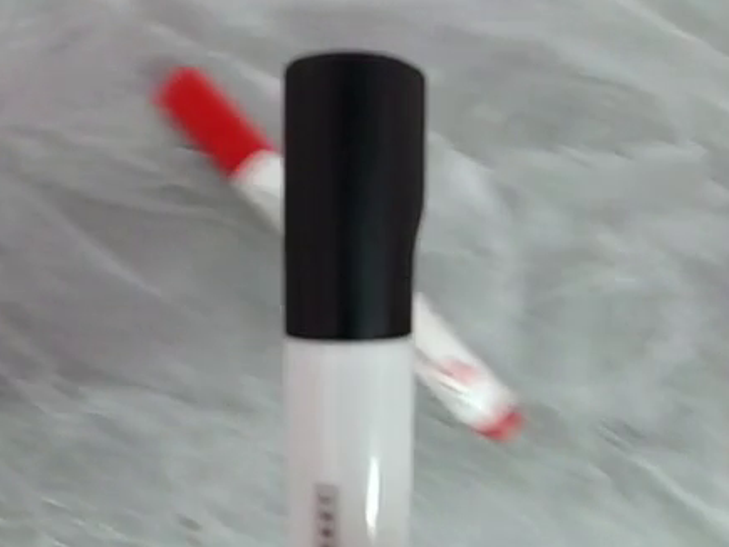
1. How wide is the red cap located at 190,98 where the fingers would close on it?
0.6 inches
2. How wide is the black cap located at 352,104 where the fingers would close on it?
0.6 inches
3. wondering how long the black cap located at 352,104 is
1.2 inches
